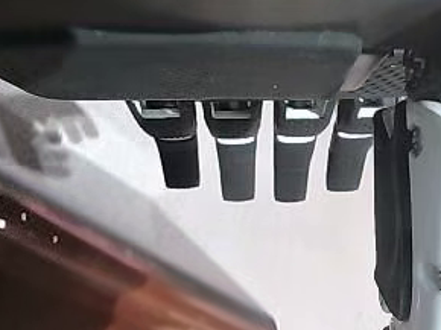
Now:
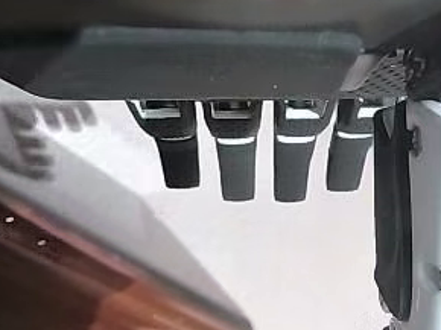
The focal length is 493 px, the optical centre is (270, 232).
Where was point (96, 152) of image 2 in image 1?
[104, 154]
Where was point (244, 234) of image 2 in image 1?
[255, 233]
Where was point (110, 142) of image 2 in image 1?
[117, 142]
